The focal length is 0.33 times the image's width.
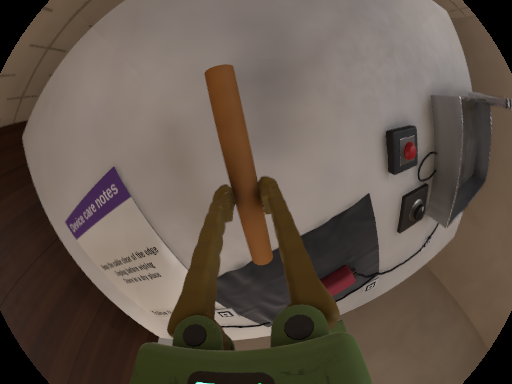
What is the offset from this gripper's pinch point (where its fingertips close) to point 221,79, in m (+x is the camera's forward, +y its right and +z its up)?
(-0.053, -0.019, 0.096)

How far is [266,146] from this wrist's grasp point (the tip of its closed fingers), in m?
0.110

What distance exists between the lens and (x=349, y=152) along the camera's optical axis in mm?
263

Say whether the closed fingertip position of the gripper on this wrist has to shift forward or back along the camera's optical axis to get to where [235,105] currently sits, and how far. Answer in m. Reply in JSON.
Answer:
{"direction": "back", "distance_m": 0.041}

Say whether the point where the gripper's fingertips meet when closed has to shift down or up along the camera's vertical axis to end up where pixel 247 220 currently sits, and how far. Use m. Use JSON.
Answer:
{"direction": "down", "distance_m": 0.028}

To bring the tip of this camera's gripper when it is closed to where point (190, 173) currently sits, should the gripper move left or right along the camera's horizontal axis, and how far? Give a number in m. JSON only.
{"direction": "left", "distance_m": 0.097}

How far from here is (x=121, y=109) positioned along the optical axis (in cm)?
20.7

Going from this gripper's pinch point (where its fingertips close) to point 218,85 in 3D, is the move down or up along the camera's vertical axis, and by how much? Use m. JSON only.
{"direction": "up", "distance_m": 0.091}

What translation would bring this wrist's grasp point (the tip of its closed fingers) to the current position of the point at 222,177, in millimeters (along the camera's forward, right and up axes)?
(95, -44, 24)

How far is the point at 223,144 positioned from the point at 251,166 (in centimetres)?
3.3

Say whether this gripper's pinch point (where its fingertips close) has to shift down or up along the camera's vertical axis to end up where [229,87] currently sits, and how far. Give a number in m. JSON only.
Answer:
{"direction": "up", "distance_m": 0.090}

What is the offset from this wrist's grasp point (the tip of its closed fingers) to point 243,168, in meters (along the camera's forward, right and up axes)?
(-0.021, -0.002, 0.022)

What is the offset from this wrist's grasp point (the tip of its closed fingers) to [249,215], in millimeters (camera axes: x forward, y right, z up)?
(-3, 3, -23)

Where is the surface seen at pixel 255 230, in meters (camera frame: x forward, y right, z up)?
(0.177, -0.001, -0.041)

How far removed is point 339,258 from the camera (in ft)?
1.182

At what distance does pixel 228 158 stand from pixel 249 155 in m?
0.019

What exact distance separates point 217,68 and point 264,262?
0.213 metres

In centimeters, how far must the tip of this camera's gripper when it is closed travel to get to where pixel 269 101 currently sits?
14.9

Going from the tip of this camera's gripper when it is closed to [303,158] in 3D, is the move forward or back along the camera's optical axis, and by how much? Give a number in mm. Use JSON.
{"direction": "forward", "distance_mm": 91}

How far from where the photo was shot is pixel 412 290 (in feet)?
3.737
